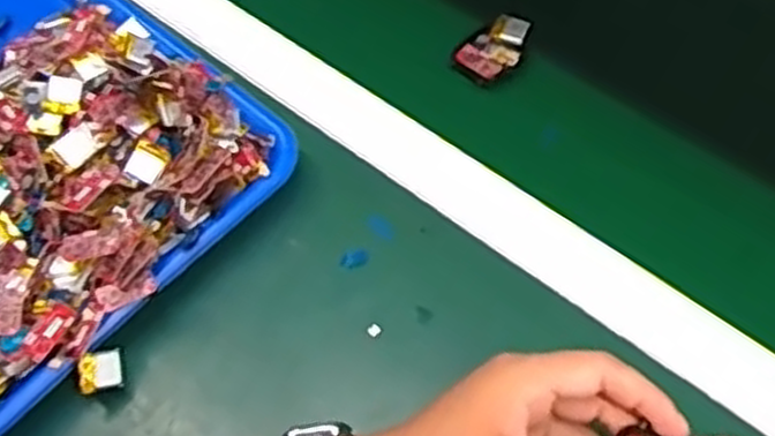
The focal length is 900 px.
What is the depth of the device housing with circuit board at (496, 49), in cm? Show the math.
Opposite edges: (465, 75), (530, 20)
Actual size: about 5.6 cm
Apparent size = sqrt((530 - 465)^2 + (75 - 20)^2) = 85 px
Depth = focal length * actual size / apparent size = 900 * 5.6 / 85 = 59.3 cm
